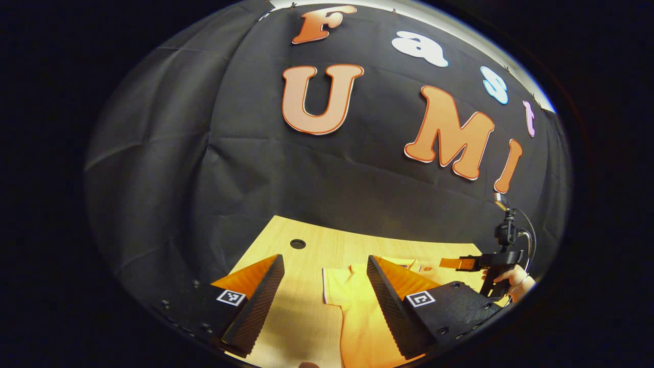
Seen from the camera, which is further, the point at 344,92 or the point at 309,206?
the point at 309,206

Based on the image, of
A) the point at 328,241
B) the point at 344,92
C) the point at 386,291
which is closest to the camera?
the point at 386,291

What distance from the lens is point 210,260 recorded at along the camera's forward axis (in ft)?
1.917

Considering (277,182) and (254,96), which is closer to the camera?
(254,96)

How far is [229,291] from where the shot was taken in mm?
66

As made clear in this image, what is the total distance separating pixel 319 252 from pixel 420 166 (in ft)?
1.607

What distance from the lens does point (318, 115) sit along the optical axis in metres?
0.508

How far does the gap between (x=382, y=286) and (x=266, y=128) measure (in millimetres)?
609

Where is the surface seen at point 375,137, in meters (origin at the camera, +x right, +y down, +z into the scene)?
(0.157, -0.188, 0.501)

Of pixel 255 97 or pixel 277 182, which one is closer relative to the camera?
pixel 255 97

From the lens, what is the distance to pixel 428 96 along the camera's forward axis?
38.9cm

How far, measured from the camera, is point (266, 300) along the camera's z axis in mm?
85

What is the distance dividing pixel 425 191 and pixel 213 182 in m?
0.815

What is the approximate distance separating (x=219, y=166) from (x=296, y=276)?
512mm

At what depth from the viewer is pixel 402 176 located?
21.30 inches

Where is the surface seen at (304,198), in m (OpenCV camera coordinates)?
(-0.096, 0.046, 0.648)

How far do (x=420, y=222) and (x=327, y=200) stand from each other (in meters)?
0.419

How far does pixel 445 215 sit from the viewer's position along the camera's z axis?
22.71 inches

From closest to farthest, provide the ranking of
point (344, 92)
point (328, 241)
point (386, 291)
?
1. point (386, 291)
2. point (344, 92)
3. point (328, 241)

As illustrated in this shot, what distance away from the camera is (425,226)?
62.2 centimetres

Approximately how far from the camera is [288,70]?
445mm

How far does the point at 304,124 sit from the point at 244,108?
0.240 m

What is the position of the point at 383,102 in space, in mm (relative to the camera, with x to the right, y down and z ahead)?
(180, -310, 439)
